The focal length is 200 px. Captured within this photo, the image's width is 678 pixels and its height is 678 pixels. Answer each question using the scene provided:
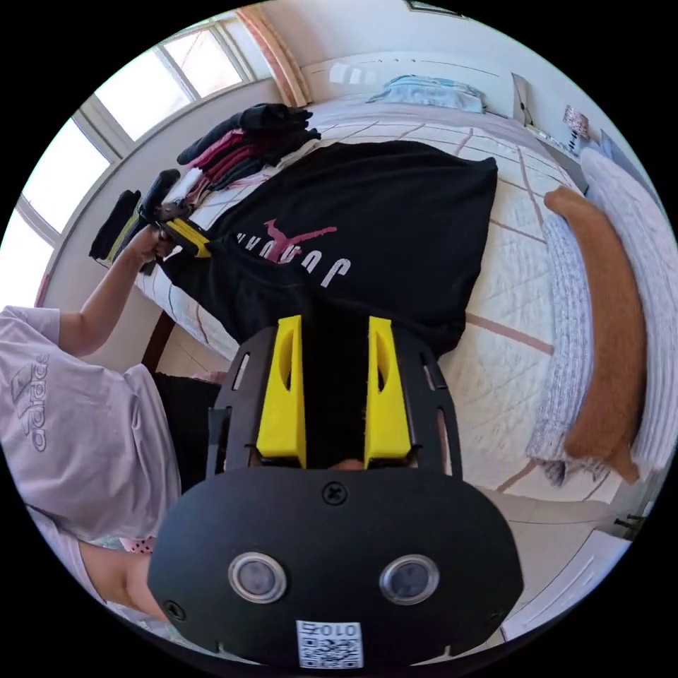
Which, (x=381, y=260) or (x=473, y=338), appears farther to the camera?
(x=381, y=260)

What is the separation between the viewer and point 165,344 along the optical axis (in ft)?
4.171

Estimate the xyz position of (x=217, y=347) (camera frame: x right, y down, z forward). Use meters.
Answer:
(-0.252, 0.003, 0.360)

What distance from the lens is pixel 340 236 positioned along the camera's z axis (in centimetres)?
27.0

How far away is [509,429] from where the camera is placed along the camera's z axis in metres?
0.148

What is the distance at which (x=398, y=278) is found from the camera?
22.5cm

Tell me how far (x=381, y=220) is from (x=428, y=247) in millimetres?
88

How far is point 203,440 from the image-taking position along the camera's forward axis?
0.953 ft

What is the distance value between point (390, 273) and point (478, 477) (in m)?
0.274

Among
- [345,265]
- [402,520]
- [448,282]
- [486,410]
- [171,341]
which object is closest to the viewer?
[402,520]

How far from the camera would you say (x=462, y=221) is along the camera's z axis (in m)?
0.225

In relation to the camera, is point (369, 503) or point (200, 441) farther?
point (200, 441)

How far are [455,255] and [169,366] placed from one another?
173.2cm

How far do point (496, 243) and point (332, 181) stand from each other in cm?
32.8

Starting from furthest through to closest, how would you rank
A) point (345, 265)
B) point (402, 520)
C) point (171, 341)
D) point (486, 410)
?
point (171, 341) → point (345, 265) → point (486, 410) → point (402, 520)

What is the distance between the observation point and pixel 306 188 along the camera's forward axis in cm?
34.2

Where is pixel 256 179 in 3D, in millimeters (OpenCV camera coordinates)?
(-249, -497, 436)

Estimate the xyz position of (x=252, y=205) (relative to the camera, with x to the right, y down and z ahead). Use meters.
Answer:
(-0.204, -0.328, 0.366)

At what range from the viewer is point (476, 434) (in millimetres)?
163

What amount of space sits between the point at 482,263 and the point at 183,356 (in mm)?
1591

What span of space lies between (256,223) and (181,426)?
0.437 meters

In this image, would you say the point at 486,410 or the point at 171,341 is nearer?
the point at 486,410

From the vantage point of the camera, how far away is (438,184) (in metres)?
0.255
